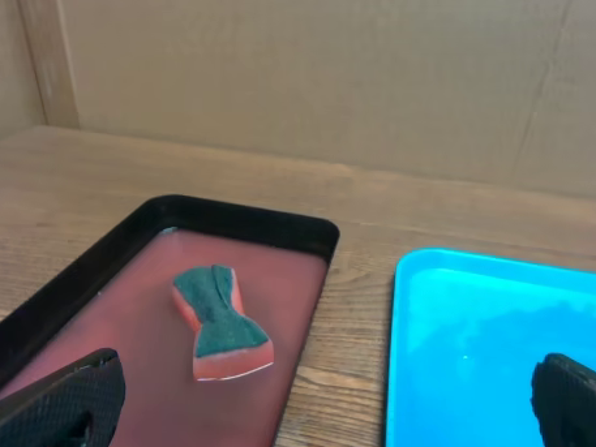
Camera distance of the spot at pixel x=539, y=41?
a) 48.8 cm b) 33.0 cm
a
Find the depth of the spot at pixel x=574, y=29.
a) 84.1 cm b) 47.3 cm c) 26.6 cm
b
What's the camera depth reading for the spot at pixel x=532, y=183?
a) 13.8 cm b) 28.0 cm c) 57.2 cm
c
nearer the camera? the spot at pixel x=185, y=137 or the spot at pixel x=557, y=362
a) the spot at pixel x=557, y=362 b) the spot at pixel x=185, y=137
a
